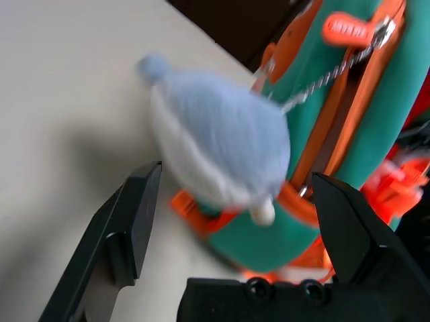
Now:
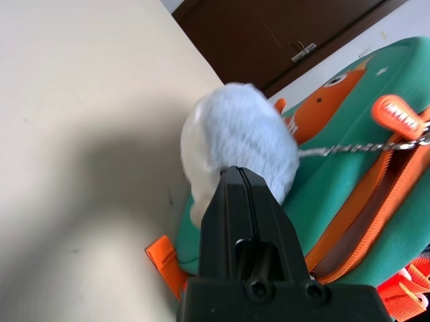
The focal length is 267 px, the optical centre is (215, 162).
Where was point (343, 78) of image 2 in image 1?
[309, 6]
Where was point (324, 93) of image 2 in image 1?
[295, 25]
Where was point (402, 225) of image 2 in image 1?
[372, 123]
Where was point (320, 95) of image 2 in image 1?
[291, 28]
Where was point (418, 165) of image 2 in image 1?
[375, 64]
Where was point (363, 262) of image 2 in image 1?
[344, 163]
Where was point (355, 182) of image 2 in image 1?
[324, 95]
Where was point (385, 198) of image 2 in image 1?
[352, 102]
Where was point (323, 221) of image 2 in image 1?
[303, 136]
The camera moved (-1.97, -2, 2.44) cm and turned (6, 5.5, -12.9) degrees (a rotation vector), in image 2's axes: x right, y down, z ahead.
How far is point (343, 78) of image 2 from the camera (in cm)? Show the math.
In image 1: (309, 6)
Lens distortion: small
With the camera's turn undone = (309, 6) rotated by (-6, -5.5, 12.9) degrees = (304, 65)
Disparity in x = 304 - 343 = -39 px
Pixels from centre = 304 - 215 = 89 px
Depth = (focal length · move right - pixels from centre · move ahead) / disparity = (267 · (-1.97) - 89 · 2.44) / (-39) = (-525.99 - 217.16) / (-39) = -743.15 / (-39) = 19.1 cm
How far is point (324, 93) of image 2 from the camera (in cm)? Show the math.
In image 1: (295, 25)
Lens distortion: small
With the camera's turn undone = (295, 25) rotated by (-6, -5.5, 12.9) degrees = (289, 78)
Disparity in x = 289 - 324 = -35 px
Pixels from centre = 289 - 215 = 74 px
Depth = (focal length · move right - pixels from centre · move ahead) / disparity = (267 · (-1.97) - 74 · 2.44) / (-35) = (-525.99 - 180.56) / (-35) = -706.55 / (-35) = 20.2 cm
